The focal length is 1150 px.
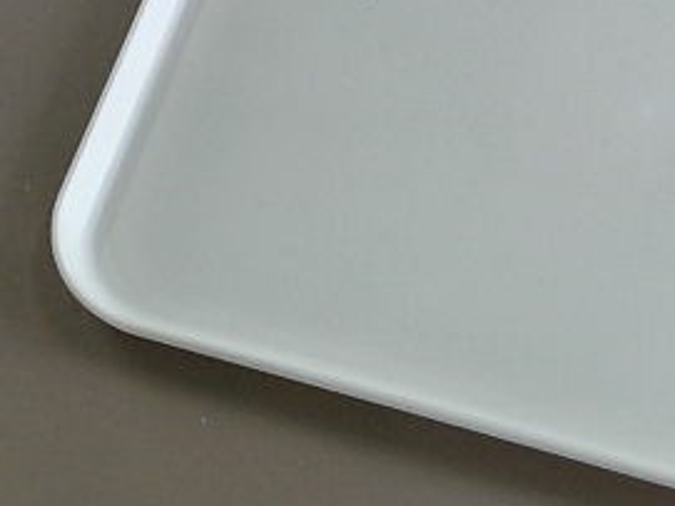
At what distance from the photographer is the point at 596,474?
0.998 ft

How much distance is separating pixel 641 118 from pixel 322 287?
10.5 cm

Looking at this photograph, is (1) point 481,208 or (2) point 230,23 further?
(2) point 230,23

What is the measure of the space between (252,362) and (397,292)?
0.149 ft

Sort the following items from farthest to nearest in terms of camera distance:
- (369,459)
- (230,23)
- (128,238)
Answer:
(230,23) > (128,238) > (369,459)

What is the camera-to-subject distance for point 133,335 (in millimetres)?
320

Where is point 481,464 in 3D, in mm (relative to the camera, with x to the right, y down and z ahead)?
(36, 54, 305)

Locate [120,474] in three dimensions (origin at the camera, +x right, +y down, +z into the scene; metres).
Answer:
(-0.057, 0.059, 0.303)

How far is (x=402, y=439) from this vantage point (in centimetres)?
30.8

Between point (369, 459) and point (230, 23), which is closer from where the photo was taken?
point (369, 459)

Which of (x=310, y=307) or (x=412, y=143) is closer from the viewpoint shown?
(x=310, y=307)

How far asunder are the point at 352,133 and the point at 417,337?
0.067 meters

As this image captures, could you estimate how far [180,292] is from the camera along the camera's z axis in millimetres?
324

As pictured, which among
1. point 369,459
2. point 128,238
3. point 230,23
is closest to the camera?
point 369,459

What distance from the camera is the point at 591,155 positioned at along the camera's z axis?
0.341 metres

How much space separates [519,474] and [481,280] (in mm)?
54

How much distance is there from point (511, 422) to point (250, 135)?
0.112 meters

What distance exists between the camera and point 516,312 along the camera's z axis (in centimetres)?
32.2

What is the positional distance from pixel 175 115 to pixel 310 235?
0.191 ft

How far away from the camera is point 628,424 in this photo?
12.15 inches

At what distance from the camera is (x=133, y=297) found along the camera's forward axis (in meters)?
0.324

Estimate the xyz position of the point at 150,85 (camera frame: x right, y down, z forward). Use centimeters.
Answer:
(-5.8, -5.2, 35.2)

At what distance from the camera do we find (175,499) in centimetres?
30.1
